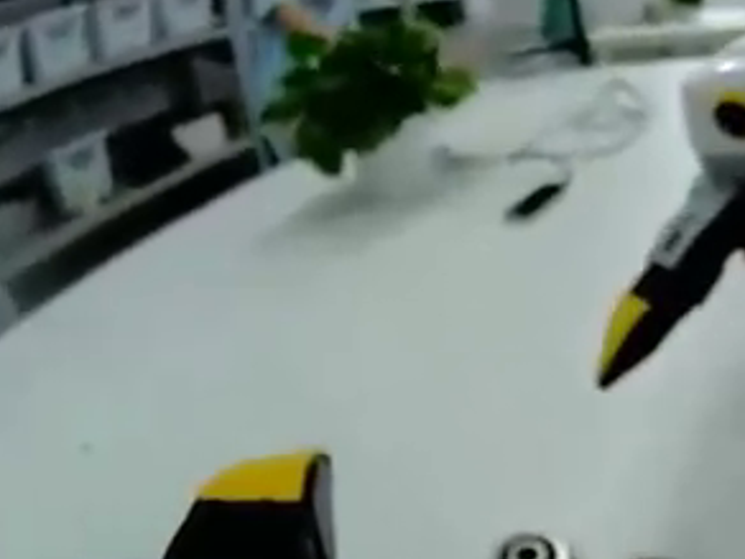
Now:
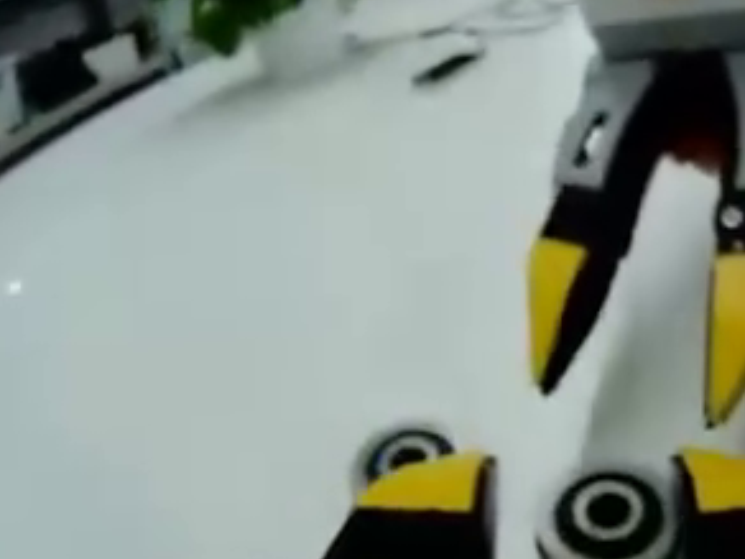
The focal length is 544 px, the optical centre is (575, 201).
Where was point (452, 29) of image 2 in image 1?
[539, 152]
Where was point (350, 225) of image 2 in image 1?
[468, 366]
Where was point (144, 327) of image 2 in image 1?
[302, 444]
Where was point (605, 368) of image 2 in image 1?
[658, 491]
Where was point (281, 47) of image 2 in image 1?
[380, 165]
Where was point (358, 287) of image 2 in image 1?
[479, 422]
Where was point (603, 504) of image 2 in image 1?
out of view
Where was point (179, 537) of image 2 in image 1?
out of view
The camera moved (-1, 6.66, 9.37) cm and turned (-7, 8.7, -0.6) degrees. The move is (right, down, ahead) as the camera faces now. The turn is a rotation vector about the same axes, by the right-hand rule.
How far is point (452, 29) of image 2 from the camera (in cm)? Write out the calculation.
In image 1: (539, 152)
Lens distortion: too large to triangulate
Depth ≈ 88.5 cm
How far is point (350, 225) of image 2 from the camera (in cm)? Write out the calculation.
In image 1: (468, 366)
Lens distortion: too large to triangulate
Depth ≈ 32.3 cm
